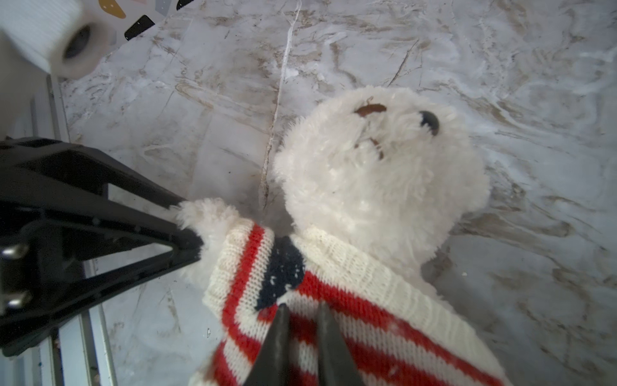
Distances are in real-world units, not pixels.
As the crow flies, pixel (x=202, y=226) to pixel (x=316, y=271) is 0.070 m.
Relative to the camera, pixel (x=183, y=75) sits at a depth of 0.297 m.
As for pixel (x=202, y=226) and pixel (x=299, y=370), the farther away is pixel (x=202, y=226).
Of pixel (x=170, y=227) and pixel (x=295, y=322), the one sitting further away is pixel (x=170, y=227).
The range from the camera to pixel (x=316, y=271) is 0.098 m.
Measured from the camera, pixel (x=318, y=160) is 0.111 m away.
